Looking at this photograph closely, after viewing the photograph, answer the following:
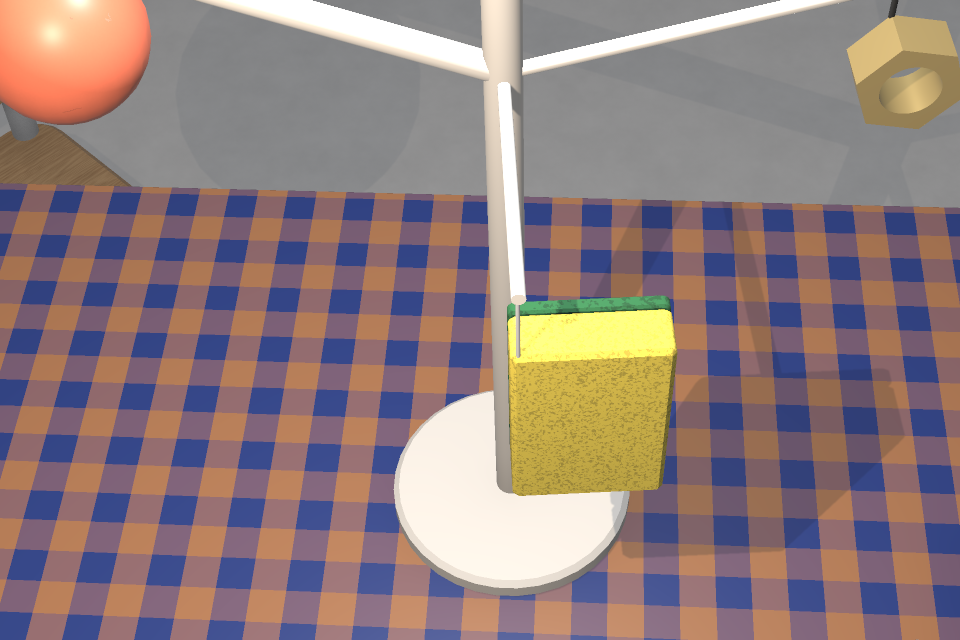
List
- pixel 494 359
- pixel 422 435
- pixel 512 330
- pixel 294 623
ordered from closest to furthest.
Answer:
pixel 512 330 < pixel 494 359 < pixel 294 623 < pixel 422 435

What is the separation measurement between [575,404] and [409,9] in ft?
6.57

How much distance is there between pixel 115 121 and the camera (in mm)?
2399

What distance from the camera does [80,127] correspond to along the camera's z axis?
7.853 feet

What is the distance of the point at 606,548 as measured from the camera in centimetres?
84.0

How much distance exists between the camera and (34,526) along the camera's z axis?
86.9 centimetres

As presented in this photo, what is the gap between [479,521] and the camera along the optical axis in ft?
2.78

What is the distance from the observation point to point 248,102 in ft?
7.93

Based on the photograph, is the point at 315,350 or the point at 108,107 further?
the point at 315,350

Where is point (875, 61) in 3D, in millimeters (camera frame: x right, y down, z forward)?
(150, -98, 614)

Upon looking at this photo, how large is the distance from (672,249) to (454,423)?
0.620 ft

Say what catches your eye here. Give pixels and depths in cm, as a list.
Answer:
- nut (896,55): 60.6 cm

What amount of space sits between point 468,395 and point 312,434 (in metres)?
0.09

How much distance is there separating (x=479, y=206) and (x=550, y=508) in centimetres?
23.3

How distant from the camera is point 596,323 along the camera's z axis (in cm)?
59.7

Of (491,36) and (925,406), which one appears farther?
(925,406)

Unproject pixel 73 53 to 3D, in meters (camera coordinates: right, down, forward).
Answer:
(-0.147, -0.096, 0.584)

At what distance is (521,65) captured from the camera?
0.63m
